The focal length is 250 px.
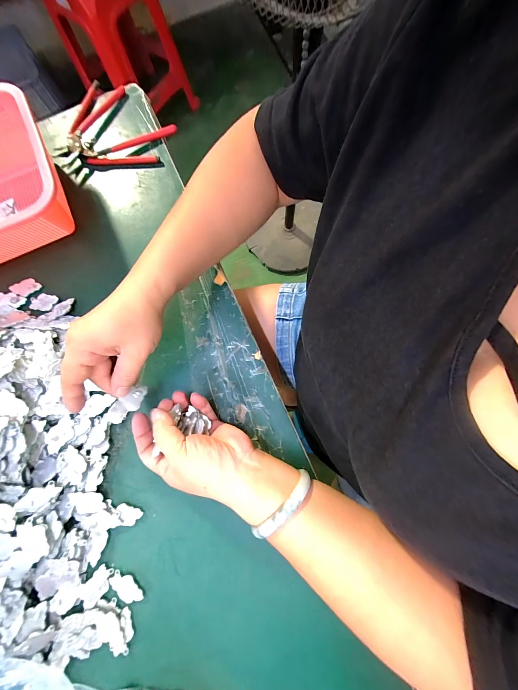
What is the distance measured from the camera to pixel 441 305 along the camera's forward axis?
5.55 inches

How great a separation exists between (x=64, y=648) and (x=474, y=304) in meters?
0.468

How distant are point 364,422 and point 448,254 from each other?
0.396ft

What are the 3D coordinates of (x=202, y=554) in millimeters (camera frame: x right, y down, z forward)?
(-61, 226, 271)

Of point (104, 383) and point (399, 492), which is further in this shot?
point (104, 383)

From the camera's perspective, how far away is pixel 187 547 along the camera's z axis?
27.3 cm

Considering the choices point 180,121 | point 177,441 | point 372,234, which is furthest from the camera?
point 180,121

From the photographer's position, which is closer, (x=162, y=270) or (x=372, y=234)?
(x=372, y=234)

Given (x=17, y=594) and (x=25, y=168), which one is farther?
(x=25, y=168)

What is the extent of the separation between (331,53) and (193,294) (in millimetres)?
242

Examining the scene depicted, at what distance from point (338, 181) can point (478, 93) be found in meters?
0.081

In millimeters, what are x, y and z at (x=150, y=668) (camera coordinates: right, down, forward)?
(-109, 325, 253)

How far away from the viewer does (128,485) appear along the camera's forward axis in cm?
28.4

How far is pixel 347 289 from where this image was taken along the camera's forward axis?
183 millimetres

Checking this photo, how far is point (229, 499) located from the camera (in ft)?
0.686

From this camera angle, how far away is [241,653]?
0.252 meters

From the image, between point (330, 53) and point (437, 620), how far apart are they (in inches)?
15.81

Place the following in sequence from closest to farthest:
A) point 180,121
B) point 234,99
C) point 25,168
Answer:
point 25,168 < point 234,99 < point 180,121

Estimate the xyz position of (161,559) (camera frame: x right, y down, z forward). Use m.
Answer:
(-0.105, 0.231, 0.272)

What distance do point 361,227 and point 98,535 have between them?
390mm

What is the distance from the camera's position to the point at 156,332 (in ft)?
0.769

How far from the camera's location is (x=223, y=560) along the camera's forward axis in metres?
0.271

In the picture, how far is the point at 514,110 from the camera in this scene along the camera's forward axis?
0.370 feet
